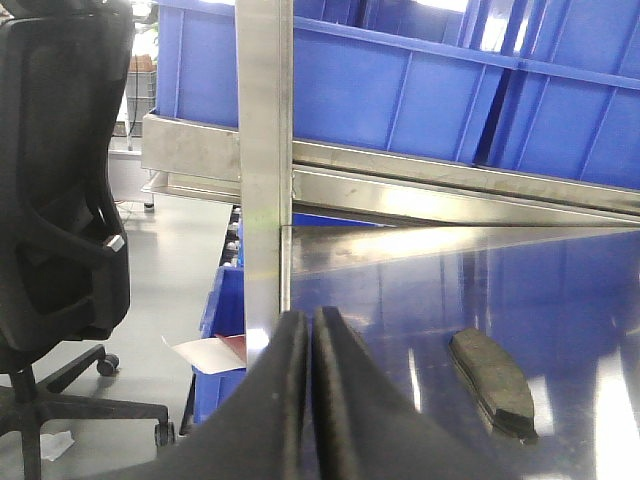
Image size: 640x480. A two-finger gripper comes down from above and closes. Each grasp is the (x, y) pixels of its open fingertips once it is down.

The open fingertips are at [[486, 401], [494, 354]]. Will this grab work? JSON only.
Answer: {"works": false, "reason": "too_narrow"}

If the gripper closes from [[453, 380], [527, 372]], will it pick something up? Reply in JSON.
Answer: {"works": true}

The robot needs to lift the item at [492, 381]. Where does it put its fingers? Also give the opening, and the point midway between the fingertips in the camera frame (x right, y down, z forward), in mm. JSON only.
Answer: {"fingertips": [[453, 380], [531, 377]], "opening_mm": 59, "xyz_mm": [135, 117, 368]}

